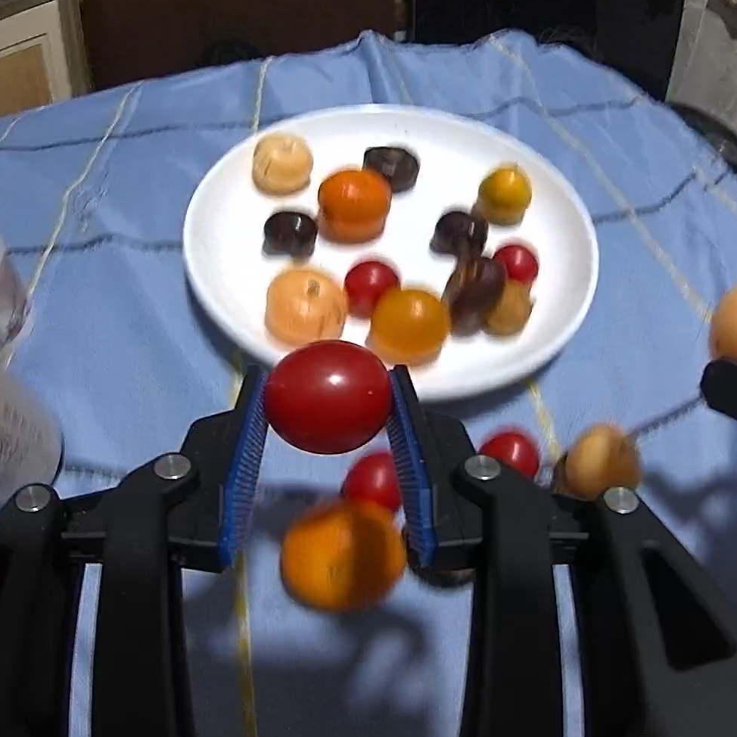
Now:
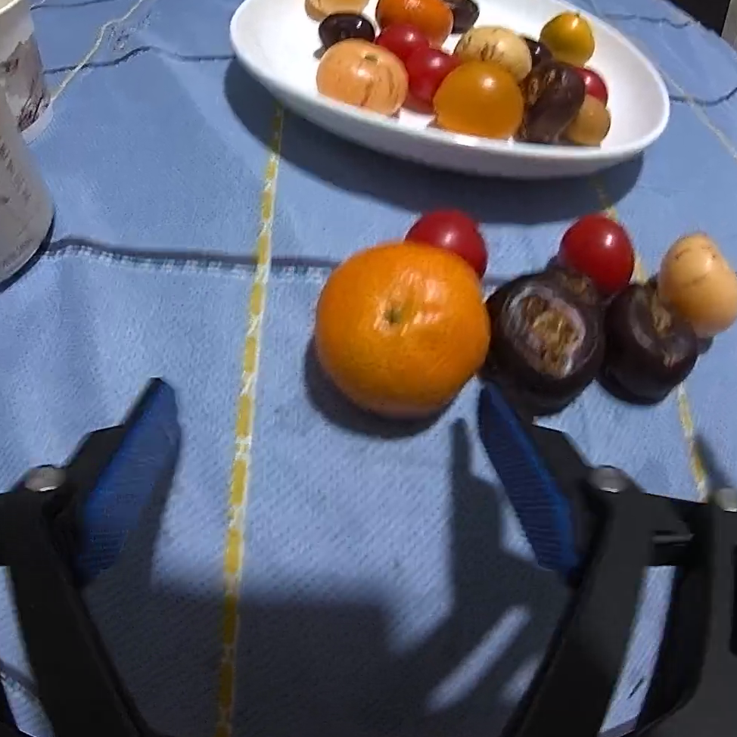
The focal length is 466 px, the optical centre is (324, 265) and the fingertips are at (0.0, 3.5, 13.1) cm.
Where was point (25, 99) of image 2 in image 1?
[10, 314]
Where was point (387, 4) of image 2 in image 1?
[327, 194]
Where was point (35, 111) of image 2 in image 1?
[20, 320]
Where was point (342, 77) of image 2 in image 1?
[290, 314]
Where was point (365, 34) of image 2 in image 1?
[307, 233]
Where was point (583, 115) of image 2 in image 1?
[506, 306]
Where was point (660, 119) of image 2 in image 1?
[587, 293]
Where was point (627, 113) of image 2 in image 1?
[555, 290]
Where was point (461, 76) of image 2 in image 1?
[395, 301]
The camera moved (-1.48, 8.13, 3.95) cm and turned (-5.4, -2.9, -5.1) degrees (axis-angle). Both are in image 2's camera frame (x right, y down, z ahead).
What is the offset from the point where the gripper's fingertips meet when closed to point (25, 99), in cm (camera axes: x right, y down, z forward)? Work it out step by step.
Same point in image 1: (10, 314)
Lens distortion: too large to triangulate
Estimated depth ≈ 20.5 cm
Right of the camera ≈ -16.4 cm
Down from the camera ≈ -9.1 cm
Offset = (right, down, depth) - fingertips = (-16.4, -9.1, 20.5) - (0.0, 3.5, 13.1) = (-16.4, -12.6, 7.4) cm
Between the fingers? no
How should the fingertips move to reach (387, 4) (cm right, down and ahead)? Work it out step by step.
Same point in image 1: (327, 194)
Lens distortion: too large to triangulate
Estimated depth ≈ 23.3 cm
Right of the camera ≈ 3.6 cm
Down from the camera ≈ -14.8 cm
Offset = (right, down, depth) - fingertips = (3.6, -14.8, 23.3) - (0.0, 3.5, 13.1) = (3.6, -18.3, 10.2) cm
Between the fingers? no
